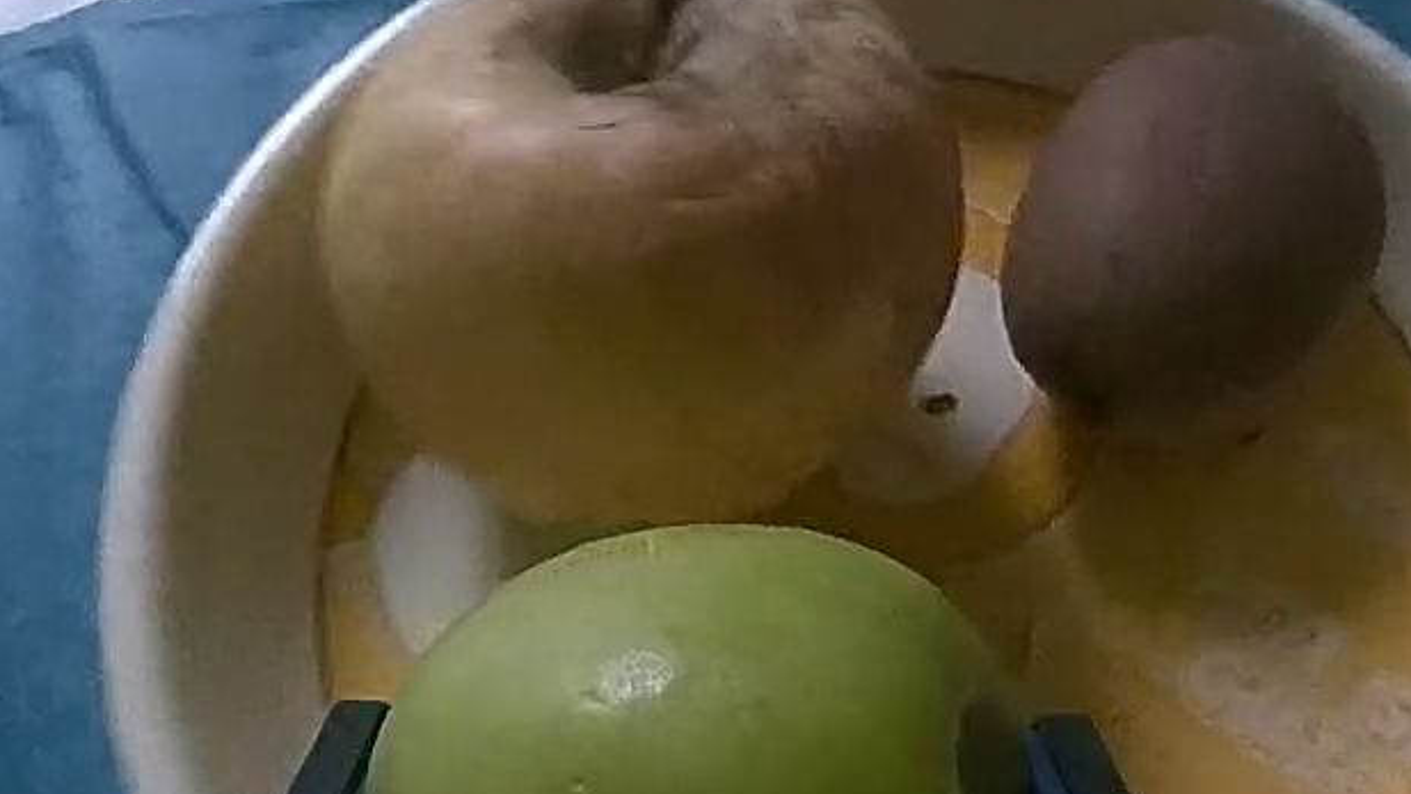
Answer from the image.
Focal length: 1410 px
Operator: Which would be the incorrect pick if the instruction was 'take the one on the left in this view', the brownish apple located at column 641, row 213 or the kiwi?
Robot: The kiwi.
Operator: Suppose the planner mirrors the frame horizontally. Which side, right or left, holds the kiwi?
Robot: Left.
